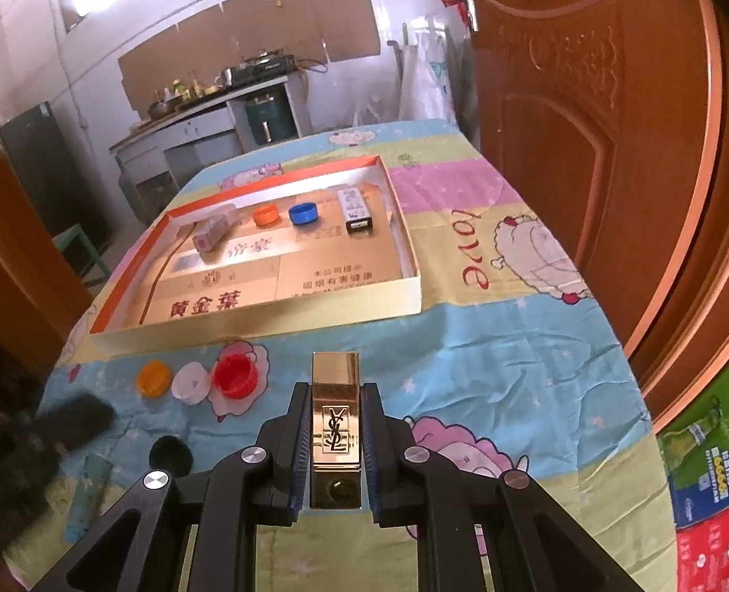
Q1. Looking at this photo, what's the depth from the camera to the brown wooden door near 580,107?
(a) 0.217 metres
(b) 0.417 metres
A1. b

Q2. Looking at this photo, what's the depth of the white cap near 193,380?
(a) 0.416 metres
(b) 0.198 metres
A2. b

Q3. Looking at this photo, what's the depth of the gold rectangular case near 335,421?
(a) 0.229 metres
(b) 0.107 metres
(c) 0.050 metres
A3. b

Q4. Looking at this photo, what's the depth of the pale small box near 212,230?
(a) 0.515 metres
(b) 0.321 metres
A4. b

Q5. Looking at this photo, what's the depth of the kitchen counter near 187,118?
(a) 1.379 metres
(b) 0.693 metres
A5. a

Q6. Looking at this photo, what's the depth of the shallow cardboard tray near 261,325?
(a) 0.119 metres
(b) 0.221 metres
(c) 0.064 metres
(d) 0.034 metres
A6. b

